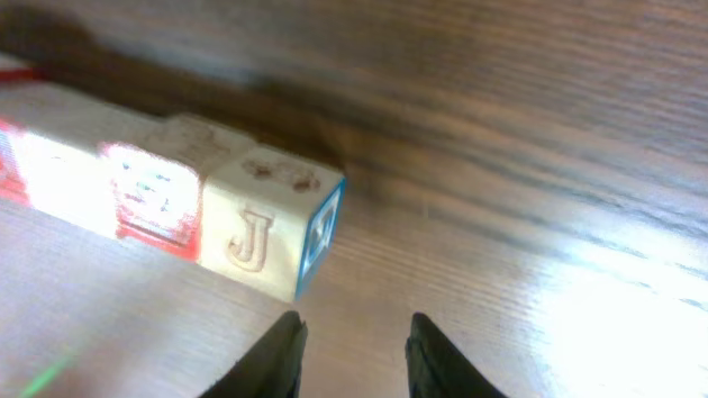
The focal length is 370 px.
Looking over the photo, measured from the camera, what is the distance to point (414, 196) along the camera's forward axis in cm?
11.0

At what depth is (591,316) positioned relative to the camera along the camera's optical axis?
0.360ft

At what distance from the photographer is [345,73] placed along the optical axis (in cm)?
10.0

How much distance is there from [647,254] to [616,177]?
25 mm

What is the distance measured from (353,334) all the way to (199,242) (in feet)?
0.24

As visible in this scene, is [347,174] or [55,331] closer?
[347,174]

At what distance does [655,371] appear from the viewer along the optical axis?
11.1cm

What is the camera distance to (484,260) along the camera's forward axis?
0.11 m

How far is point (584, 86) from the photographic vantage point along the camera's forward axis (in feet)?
0.28

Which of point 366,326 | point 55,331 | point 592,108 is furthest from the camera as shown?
point 55,331

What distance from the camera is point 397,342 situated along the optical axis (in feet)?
0.46

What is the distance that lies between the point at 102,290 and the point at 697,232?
238 mm

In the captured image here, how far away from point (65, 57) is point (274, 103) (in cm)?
8.2

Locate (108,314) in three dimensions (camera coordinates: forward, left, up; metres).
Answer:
(0.193, 0.131, -0.062)

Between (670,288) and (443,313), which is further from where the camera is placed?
(443,313)

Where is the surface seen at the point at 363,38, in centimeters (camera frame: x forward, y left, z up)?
(9.5, -0.2, 4.2)

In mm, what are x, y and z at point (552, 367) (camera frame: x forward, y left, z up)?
(122, -67, -57)

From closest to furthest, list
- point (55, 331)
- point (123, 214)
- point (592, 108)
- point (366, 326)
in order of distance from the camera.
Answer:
point (592, 108)
point (123, 214)
point (366, 326)
point (55, 331)

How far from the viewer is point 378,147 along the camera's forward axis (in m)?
0.11

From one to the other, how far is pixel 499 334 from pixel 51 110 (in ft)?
0.54

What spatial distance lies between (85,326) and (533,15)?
258 millimetres

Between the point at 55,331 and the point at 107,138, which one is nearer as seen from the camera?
the point at 107,138

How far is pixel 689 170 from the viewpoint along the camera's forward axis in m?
0.09
